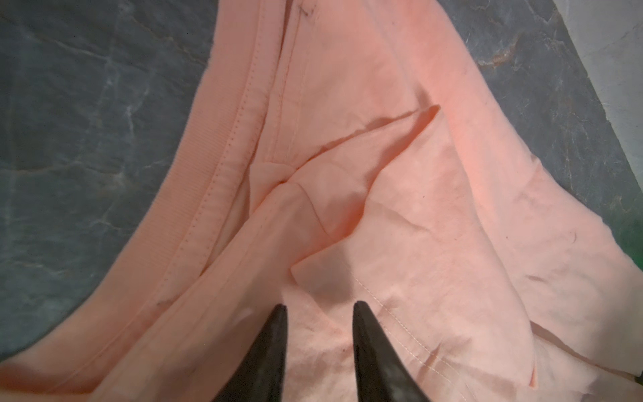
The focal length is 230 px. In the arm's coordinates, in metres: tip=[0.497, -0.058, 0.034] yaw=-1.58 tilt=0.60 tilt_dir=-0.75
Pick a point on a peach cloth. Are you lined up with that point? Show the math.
Peach cloth: pixel (356, 180)
Going straight down, the gripper lands at: (314, 315)
Error right in the picture ≈ 0.019 m
Error up in the picture ≈ 0.055 m
Picture right, in the arm's axes = (cos(yaw), sin(yaw)) = (cos(-1.58), sin(-1.58)) = (-0.009, -1.000)
Picture up, in the arm's axes = (-sin(yaw), cos(yaw)) = (1.000, -0.009)
Move = error right × picture right + error up × picture up = 0.019 × (-0.009, -1.000) + 0.055 × (1.000, -0.009) = (0.055, -0.019) m
Goal = tip + move = (0.497, -0.058) + (0.055, -0.019) = (0.552, -0.077) m
Length of the move = √(0.055² + (-0.019)²) = 0.058 m
Lined up (within 0.02 m)? 0.058 ≥ 0.02, so no
